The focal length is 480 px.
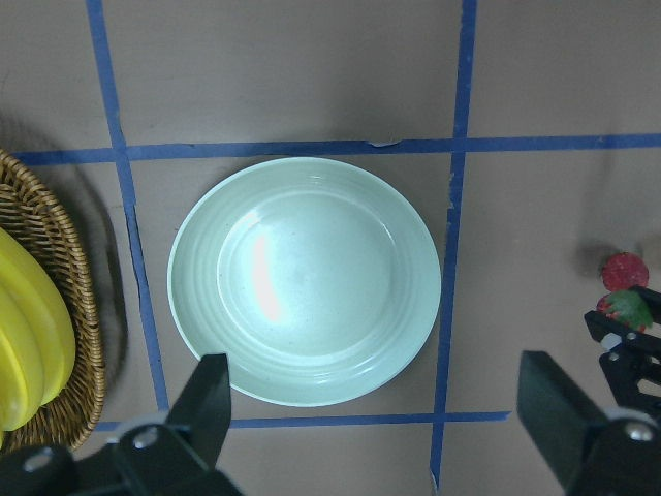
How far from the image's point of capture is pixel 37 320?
0.330m

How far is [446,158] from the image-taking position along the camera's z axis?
0.343 meters

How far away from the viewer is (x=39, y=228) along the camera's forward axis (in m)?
0.345

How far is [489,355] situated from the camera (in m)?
0.402

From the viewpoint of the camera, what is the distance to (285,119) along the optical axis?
33.0 cm

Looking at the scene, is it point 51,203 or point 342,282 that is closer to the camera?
point 51,203

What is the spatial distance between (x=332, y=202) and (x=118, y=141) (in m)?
0.153

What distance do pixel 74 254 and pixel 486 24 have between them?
1.018 feet

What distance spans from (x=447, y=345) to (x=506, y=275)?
7.5 cm

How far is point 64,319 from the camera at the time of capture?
0.349m

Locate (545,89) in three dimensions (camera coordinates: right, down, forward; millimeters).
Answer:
(141, -107, 327)

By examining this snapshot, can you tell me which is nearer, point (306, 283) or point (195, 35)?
point (195, 35)

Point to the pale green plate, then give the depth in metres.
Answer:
[305, 280], 0.367 metres

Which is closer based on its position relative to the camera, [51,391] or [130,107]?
[130,107]

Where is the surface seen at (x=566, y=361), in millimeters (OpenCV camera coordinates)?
(192, 96, 405)

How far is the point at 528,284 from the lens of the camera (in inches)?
14.93

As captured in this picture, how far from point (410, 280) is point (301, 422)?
0.165 meters

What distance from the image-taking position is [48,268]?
360 millimetres
